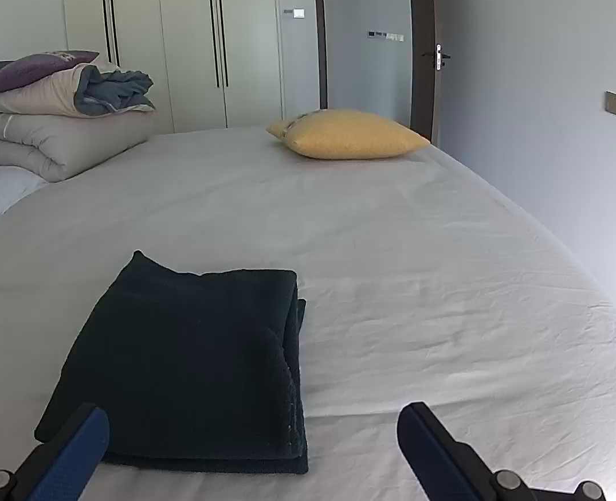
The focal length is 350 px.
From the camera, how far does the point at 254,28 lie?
212.0 cm

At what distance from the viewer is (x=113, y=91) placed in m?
1.136

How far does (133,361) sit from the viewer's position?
276 millimetres

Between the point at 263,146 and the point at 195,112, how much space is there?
1.459 meters

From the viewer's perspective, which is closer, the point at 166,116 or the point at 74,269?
the point at 74,269

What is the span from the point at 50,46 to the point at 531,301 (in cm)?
292.7

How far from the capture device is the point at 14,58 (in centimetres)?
136.5

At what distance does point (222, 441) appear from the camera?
223 millimetres

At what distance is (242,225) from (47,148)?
0.943m

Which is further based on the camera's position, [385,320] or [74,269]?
[74,269]

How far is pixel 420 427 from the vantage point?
0.317 ft

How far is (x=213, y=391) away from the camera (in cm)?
25.9

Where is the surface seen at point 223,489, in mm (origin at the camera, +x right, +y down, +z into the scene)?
(-59, 180, 214)

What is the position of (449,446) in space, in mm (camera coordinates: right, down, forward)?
(43, 54, 84)

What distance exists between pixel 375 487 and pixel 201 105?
101.71 inches

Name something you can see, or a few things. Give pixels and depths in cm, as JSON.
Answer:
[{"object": "folded dark-green knitted garment", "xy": [188, 369], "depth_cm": 27.6}]

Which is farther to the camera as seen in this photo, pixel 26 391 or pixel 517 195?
pixel 517 195

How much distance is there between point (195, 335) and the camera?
1.025ft
